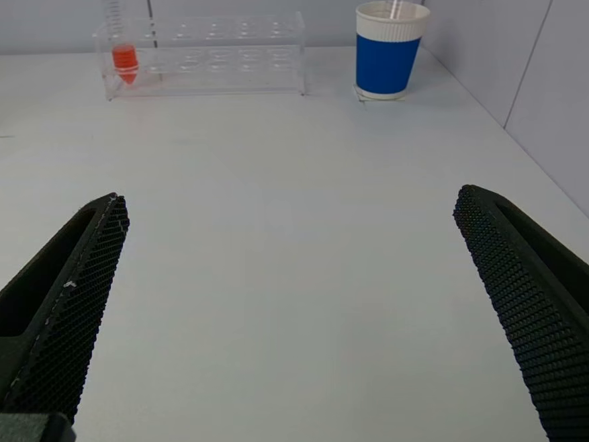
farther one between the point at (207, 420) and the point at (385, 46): point at (385, 46)
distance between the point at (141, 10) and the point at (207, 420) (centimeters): 60
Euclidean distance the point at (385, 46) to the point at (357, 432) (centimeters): 39
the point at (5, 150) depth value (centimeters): 41
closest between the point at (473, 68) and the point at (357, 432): point at (357, 432)
